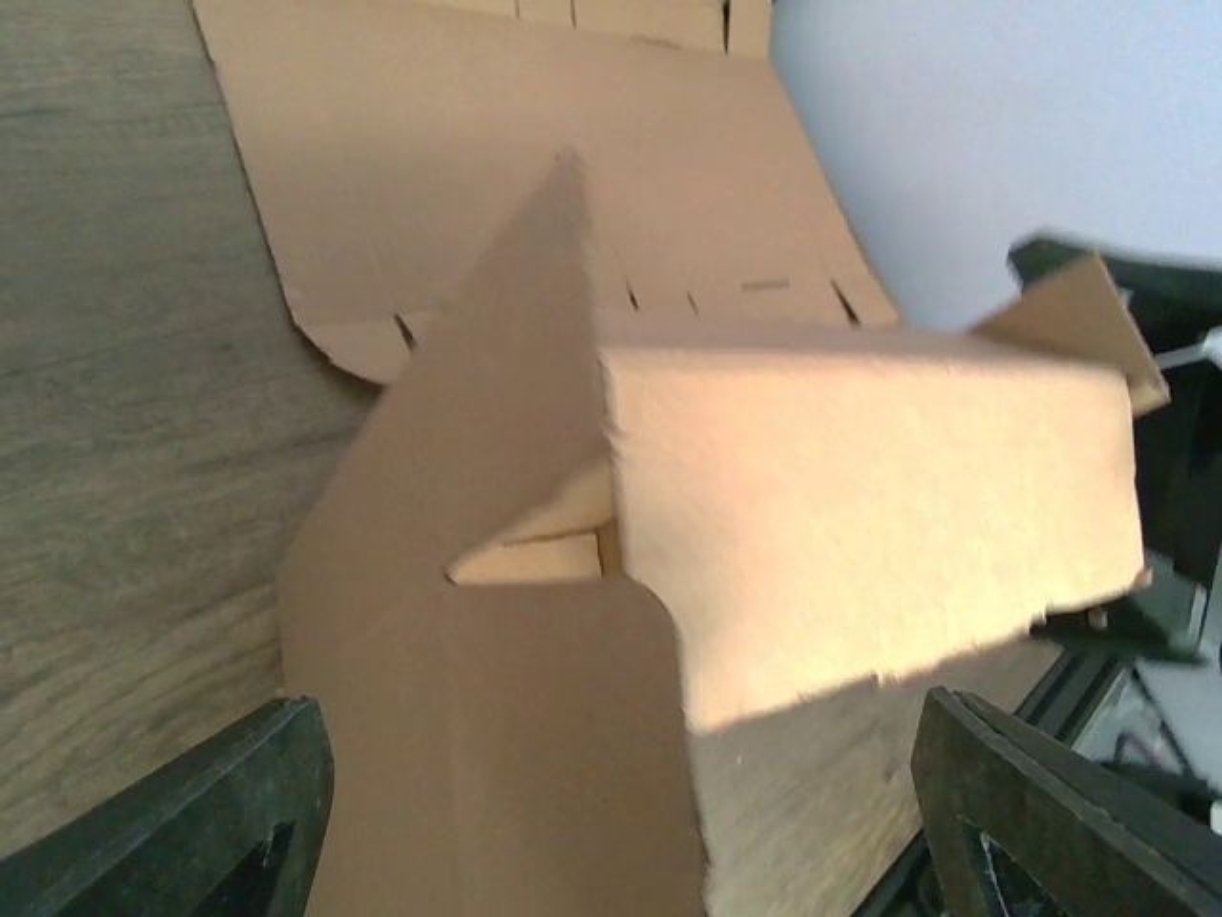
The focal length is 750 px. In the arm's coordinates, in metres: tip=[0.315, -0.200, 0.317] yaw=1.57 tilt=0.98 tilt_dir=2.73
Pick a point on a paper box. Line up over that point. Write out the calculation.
Paper box: pixel (503, 707)
Where the gripper would land: (483, 758)
Error right in the picture ≈ 0.001 m
Error up in the picture ≈ 0.008 m
Picture right, in the arm's axes = (cos(yaw), sin(yaw)) = (cos(1.57), sin(1.57)) = (0.001, 1.000)
Picture up, in the arm's axes = (-sin(yaw), cos(yaw)) = (-1.000, 0.001)
Move = error right × picture right + error up × picture up = 0.001 × (0.001, 1.000) + 0.008 × (-1.000, 0.001) = (-0.008, 0.001) m
New position = tip + move = (0.315, -0.200) + (-0.008, 0.001) = (0.307, -0.199) m
Distance to move = √((-0.008)² + 0.001²) = 0.008 m
Lined up before moving (within 0.02 m)? 0.008 < 0.02, so yes
